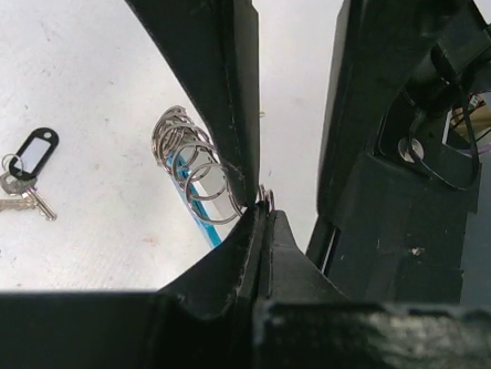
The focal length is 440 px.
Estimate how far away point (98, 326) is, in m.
0.032
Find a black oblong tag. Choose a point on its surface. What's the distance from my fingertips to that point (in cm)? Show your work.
Where the fingertips would meet: pixel (267, 218), depth ~ 14.9 cm
Black oblong tag: pixel (39, 145), depth ~ 35.0 cm
Ahead = object depth - fingertip depth = 35.0 - 14.9 = 20.1 cm
Right of the fingertips ~ -19.2 cm
Down from the fingertips ~ -3.5 cm
Distance = sqrt(ahead**2 + right**2 + down**2) = sqrt(20.1**2 + (-19.2)**2 + (-3.5)**2) = 28.0 cm
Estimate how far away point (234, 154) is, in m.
0.118
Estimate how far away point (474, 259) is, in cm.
43.6
